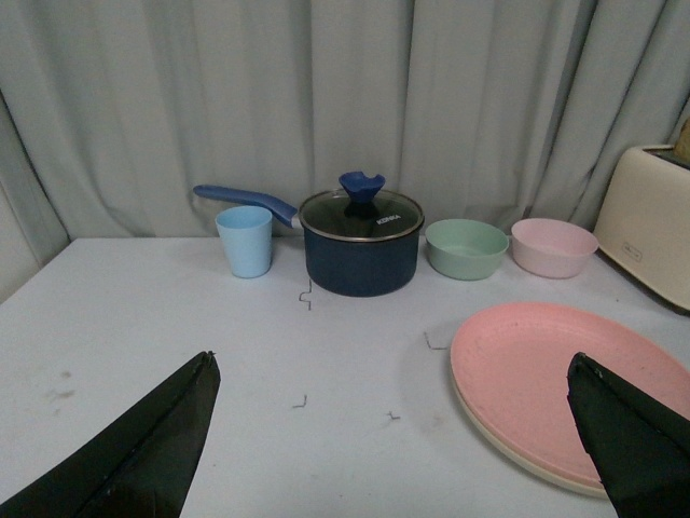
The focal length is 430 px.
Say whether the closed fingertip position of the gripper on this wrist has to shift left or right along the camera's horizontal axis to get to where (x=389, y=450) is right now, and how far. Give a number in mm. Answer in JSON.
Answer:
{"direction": "right", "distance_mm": 30}

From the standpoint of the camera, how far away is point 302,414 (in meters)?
0.405

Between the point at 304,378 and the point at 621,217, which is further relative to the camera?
the point at 621,217

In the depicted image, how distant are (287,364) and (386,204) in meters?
0.260

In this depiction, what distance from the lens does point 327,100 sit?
1.851 ft

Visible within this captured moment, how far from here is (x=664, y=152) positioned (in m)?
0.591

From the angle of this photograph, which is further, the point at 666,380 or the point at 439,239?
the point at 439,239

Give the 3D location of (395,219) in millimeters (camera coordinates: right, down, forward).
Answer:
(65, -59, 559)

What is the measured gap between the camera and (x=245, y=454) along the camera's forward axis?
36.9cm

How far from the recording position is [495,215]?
68.7 cm

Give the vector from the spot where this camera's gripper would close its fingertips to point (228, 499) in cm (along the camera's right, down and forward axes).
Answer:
(-10.1, 16.2, 23.4)

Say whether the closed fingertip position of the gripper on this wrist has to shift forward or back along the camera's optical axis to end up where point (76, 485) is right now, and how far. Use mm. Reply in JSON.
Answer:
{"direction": "back", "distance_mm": 39}

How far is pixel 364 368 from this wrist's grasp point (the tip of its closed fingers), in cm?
36.7

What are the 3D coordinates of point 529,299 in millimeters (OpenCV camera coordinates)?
(248, 46, 574)

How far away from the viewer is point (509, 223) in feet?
2.263

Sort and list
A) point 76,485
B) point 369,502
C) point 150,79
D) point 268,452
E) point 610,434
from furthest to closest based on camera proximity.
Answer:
point 150,79
point 268,452
point 369,502
point 610,434
point 76,485

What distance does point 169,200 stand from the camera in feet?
2.121

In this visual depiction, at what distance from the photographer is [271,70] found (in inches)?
21.57

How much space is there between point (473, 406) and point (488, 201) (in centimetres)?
39.2

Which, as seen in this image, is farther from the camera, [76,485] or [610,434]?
[610,434]

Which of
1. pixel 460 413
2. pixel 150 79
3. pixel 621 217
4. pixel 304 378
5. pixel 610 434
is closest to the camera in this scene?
pixel 610 434

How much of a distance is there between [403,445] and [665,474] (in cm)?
32.6

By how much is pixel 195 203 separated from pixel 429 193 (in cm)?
35.7

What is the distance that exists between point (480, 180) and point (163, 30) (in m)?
0.471

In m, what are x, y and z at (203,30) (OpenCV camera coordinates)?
(-0.170, -0.281, 0.512)

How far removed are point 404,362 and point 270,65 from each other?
40.0 cm

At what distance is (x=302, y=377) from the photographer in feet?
1.468
